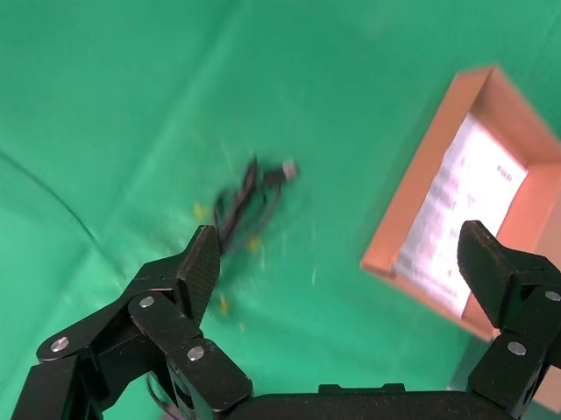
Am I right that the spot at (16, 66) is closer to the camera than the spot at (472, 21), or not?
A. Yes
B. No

A.

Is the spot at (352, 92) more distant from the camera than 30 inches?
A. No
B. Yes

A.

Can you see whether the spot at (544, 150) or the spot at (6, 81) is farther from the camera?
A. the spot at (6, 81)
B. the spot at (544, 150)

B.

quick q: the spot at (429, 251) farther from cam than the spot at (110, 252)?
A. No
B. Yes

B.

